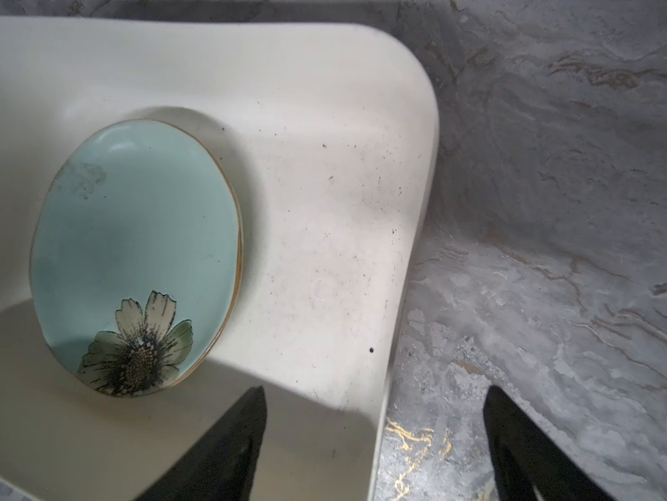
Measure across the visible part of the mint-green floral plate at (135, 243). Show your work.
Physical size ≈ 19.7 cm
Edges: (107, 394), (165, 123)
Apparent size = sqrt((165 - 107)^2 + (394 - 123)^2) = 277 px
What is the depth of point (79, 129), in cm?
25.8
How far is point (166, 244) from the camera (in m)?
0.219
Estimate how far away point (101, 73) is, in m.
0.233
